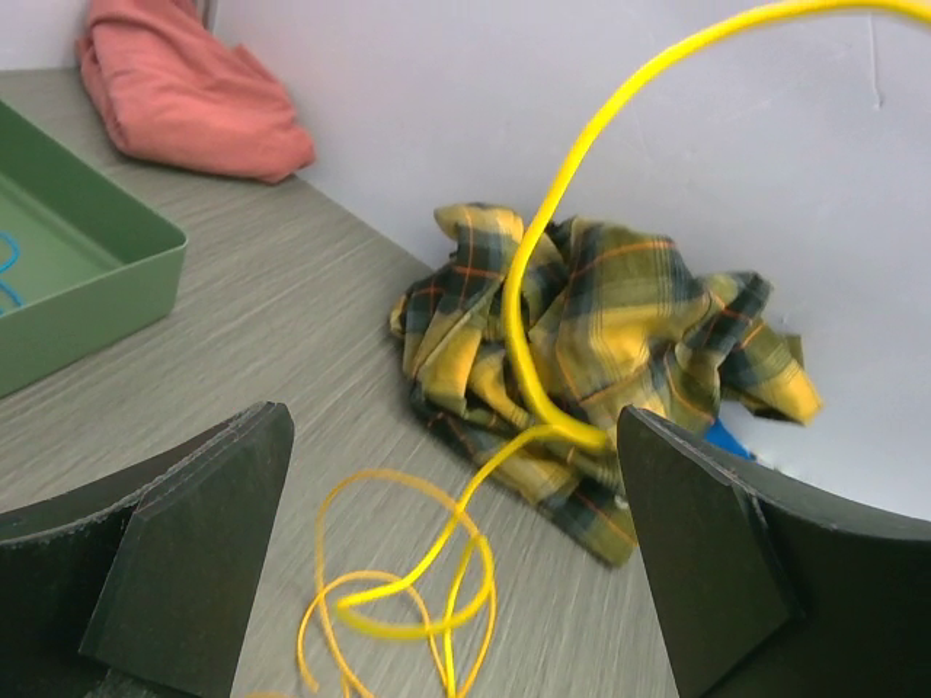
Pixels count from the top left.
the green tray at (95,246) lateral side relative to the gripper ... left
remaining end effector advance to the green tray ... 22 cm
